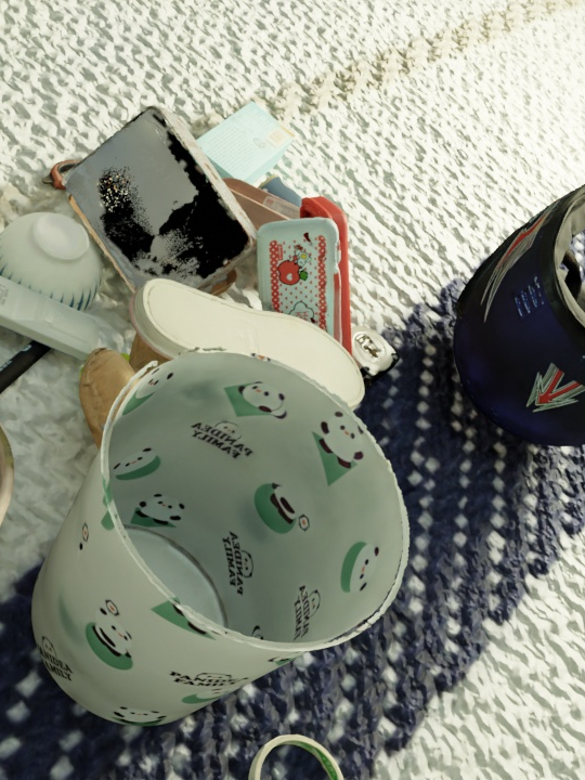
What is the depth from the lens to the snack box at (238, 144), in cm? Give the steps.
Edges: (272, 116), (220, 176)
Physical span parallel to the image plane ≈ 9.7 cm
Apparent span = √((272 − 220)² + (176 − 116)²) = 79 px
Focal length ≈ 990 px
Depth = focal length × physical span ÷ apparent span = 990 × 9.7 ÷ 79 = 121.6 cm
